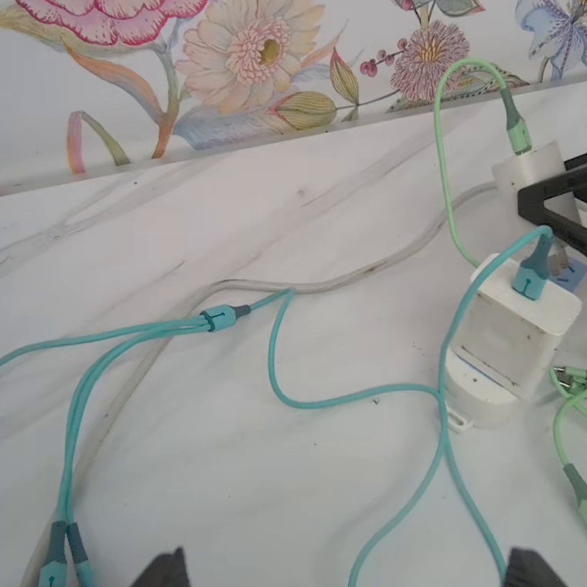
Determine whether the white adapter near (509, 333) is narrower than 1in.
no
